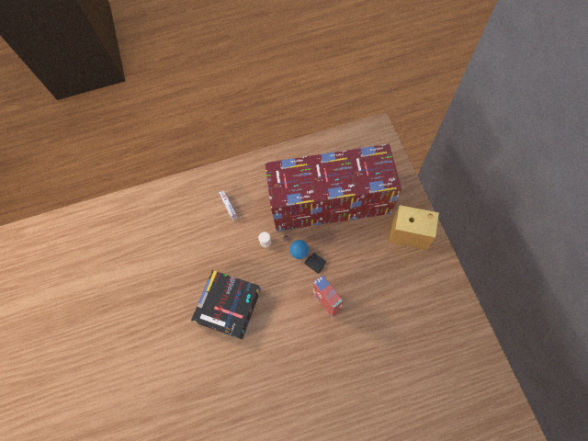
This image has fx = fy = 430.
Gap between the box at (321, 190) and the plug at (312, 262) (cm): 6.1cm
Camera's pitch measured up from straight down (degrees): 23°
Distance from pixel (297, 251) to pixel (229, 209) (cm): 17.7cm
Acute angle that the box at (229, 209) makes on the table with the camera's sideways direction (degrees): 62°
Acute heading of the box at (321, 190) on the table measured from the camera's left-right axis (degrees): 8°
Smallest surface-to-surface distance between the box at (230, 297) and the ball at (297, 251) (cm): 9.0cm
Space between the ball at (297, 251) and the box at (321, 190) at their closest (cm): 3.5cm
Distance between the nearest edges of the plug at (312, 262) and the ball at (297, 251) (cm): 0.6cm
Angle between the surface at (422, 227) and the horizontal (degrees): 0°
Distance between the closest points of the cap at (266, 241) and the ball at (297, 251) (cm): 4.4cm
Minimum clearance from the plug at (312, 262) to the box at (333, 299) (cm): 2.7cm
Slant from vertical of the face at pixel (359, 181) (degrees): 90°
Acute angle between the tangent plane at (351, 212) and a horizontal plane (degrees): 90°
